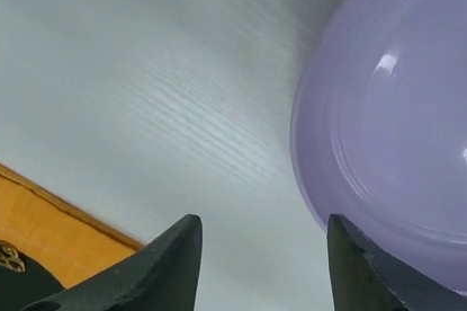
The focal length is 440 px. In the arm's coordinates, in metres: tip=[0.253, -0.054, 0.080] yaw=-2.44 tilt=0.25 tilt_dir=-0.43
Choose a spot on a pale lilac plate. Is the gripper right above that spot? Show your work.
Pale lilac plate: pixel (463, 121)
Where the gripper would land: (282, 112)
Error right in the picture ≈ 0.081 m
Error up in the picture ≈ 0.003 m
Picture right, in the arm's axes = (cos(yaw), sin(yaw)) = (cos(-2.44), sin(-2.44)) = (-0.764, -0.645)
Picture up, in the arm's axes = (-sin(yaw), cos(yaw)) = (0.645, -0.764)
Move = error right × picture right + error up × picture up = 0.081 × (-0.764, -0.645) + 0.003 × (0.645, -0.764) = (-0.060, -0.055) m
Target = tip + move = (0.253, -0.054) + (-0.060, -0.055) = (0.193, -0.109) m
Distance to move = √((-0.060)² + (-0.055)²) = 0.081 m
Lined up (within 0.02 m)? 0.081 ≥ 0.02, so no
